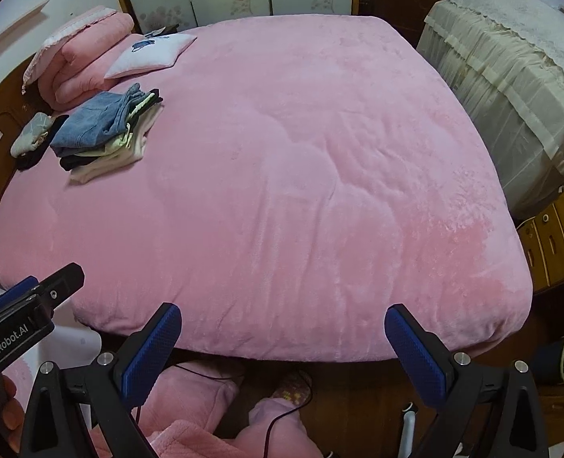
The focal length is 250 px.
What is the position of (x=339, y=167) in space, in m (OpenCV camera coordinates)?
(0.132, -0.142, 0.543)

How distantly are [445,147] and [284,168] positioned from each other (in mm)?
505

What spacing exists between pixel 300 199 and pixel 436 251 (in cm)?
31.2

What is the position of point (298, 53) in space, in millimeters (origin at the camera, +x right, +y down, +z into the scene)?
(72, -755, 860)

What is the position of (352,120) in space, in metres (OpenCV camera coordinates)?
(0.200, -0.309, 0.634)

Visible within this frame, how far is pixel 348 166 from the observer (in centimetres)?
53.9

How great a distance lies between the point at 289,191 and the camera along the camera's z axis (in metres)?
0.510

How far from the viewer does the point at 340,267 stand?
0.436m

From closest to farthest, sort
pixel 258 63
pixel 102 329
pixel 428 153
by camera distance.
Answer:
pixel 102 329 → pixel 428 153 → pixel 258 63

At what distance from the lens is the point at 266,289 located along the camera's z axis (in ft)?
1.370

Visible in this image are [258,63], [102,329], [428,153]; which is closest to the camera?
[102,329]

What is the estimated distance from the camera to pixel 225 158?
1.847ft

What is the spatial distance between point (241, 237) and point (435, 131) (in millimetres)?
674

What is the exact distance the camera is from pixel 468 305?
38.1cm

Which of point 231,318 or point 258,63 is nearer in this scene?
point 231,318

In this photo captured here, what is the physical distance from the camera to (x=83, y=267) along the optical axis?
1.429 ft

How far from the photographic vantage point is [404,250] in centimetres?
45.2

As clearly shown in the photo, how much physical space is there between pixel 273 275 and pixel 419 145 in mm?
543

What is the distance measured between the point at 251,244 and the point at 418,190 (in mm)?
400

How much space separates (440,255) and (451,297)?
0.093 m

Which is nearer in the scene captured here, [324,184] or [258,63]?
[324,184]

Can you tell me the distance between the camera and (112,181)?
54.3cm

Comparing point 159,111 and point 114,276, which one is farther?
point 159,111
